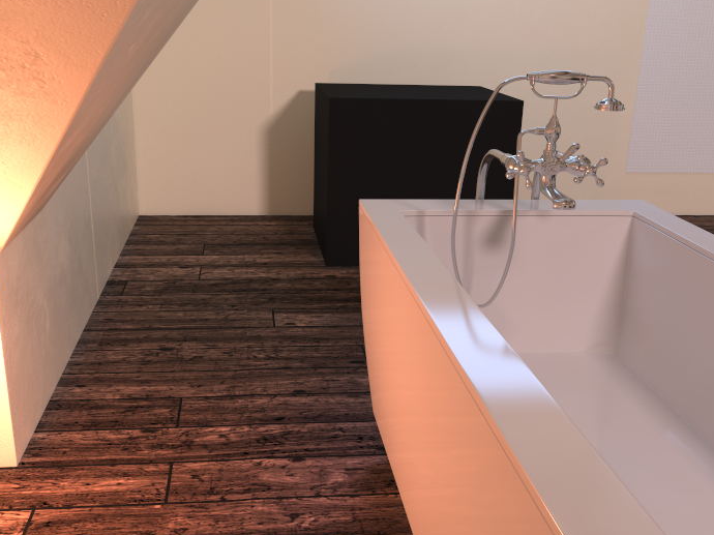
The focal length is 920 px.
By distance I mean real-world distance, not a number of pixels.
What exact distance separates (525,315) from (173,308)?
65.7 inches

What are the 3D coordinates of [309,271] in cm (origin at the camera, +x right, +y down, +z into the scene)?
(-21, 2, 417)

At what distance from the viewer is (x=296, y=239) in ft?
15.6

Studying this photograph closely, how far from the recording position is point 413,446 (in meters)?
1.75

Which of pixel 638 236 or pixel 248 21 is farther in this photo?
pixel 248 21

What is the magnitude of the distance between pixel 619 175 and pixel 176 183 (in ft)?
8.48

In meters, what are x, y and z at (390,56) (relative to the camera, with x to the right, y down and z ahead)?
(0.19, -1.16, 5.10)

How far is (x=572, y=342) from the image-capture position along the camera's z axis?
2413 mm

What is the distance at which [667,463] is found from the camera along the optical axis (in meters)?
1.82

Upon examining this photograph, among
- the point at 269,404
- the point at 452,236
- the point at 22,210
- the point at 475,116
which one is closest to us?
the point at 22,210

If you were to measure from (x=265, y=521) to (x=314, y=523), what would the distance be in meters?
0.11

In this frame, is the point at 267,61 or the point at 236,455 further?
the point at 267,61

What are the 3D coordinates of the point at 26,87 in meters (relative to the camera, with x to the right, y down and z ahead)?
(-0.48, -0.26, 1.35)

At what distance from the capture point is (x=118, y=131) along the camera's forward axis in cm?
444

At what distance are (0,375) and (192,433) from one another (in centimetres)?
55

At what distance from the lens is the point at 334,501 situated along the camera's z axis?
2.22 meters

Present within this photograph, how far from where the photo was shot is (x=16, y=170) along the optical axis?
5.54 feet

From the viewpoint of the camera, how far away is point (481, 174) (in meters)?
2.49

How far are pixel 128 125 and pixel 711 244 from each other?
137 inches

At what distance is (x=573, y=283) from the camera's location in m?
2.42

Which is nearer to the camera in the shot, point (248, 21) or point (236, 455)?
point (236, 455)

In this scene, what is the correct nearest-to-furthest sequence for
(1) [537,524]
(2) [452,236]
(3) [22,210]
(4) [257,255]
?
(1) [537,524] → (3) [22,210] → (2) [452,236] → (4) [257,255]

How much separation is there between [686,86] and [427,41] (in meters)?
1.55
